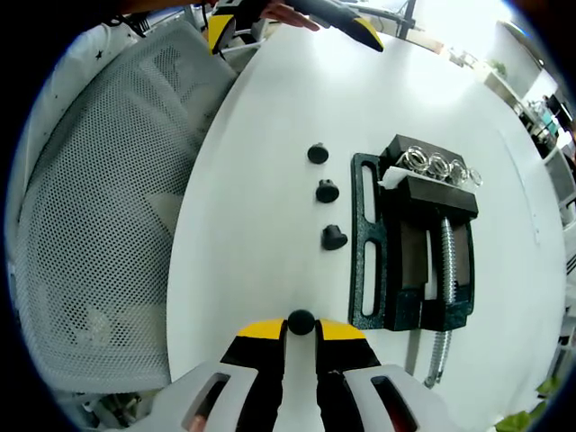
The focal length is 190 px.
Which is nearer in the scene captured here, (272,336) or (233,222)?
(272,336)

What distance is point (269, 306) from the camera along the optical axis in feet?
0.444

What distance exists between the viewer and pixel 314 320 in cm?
12.2

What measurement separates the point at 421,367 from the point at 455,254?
108mm

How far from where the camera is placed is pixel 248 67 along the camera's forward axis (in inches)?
9.22

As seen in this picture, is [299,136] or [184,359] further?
[299,136]

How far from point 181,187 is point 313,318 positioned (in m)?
0.197

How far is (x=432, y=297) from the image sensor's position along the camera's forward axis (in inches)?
4.41

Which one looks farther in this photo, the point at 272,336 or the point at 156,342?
the point at 156,342

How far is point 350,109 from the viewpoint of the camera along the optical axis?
0.193 metres

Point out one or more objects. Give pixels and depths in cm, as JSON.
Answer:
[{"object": "stopper", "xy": [301, 319], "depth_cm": 12.2}]

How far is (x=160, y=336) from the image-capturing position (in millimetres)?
136

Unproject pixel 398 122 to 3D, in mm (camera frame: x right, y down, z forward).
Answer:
(127, -132, 189)

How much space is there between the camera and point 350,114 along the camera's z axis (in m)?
0.190

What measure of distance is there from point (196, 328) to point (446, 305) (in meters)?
0.190

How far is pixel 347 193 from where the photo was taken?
0.525 ft

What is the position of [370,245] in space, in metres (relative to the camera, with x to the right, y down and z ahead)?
(0.058, 0.013, 0.143)

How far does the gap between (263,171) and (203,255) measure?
0.091 meters
